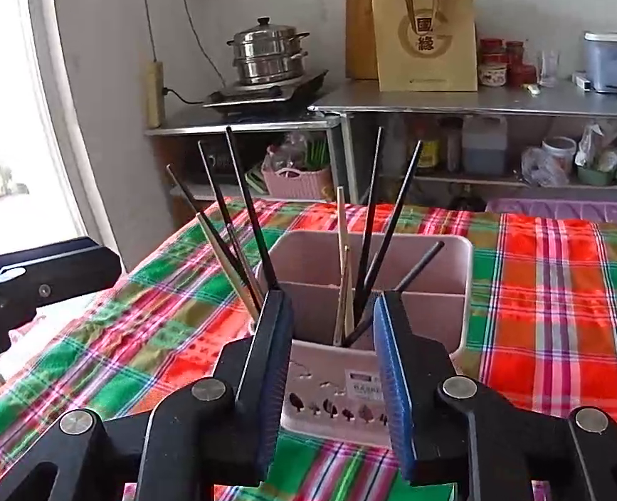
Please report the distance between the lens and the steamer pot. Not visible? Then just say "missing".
132.3 cm
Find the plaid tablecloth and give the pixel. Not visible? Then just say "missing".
(603, 330)
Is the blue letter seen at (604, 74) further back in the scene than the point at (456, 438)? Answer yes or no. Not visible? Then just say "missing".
missing
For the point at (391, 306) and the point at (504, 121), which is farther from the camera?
The point at (504, 121)
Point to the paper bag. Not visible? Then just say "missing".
(425, 38)
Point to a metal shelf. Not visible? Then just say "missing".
(511, 102)
